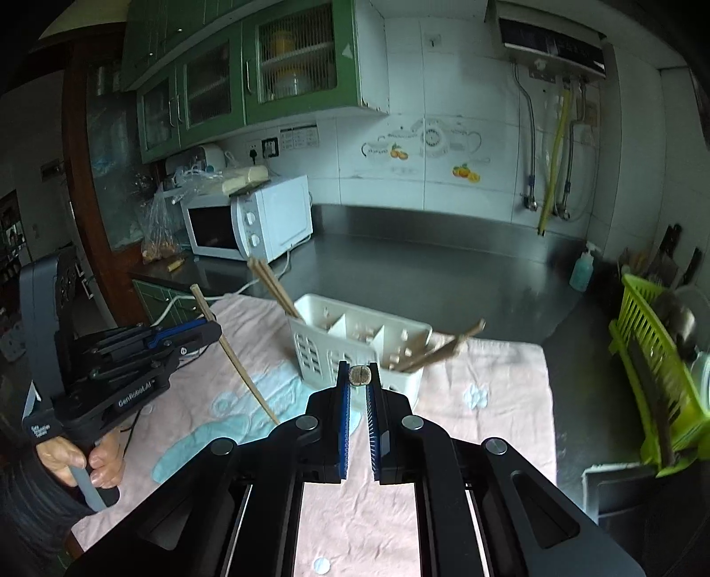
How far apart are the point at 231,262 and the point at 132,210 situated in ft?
2.58

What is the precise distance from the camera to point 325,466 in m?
0.07

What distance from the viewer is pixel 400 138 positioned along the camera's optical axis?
82.9 cm

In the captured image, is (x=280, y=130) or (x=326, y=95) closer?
(x=326, y=95)

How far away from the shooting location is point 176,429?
0.35 m

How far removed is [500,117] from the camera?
0.66m

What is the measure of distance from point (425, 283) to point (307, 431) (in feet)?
2.29

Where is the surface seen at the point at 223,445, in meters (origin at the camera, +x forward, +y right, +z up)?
(0.065, -0.038, -0.042)

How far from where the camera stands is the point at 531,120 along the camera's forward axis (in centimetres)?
60.3

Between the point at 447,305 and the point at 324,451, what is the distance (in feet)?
2.04

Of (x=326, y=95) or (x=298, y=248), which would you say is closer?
(x=326, y=95)

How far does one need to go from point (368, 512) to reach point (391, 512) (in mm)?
28

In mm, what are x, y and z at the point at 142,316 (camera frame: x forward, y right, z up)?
(1099, -1090, -74)

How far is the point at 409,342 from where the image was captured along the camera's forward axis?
0.36 metres

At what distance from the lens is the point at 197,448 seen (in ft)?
1.07

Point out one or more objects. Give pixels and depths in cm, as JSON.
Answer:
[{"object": "holder", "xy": [355, 331], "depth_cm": 39.7}]

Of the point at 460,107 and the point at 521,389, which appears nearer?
the point at 521,389

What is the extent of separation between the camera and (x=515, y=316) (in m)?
0.59
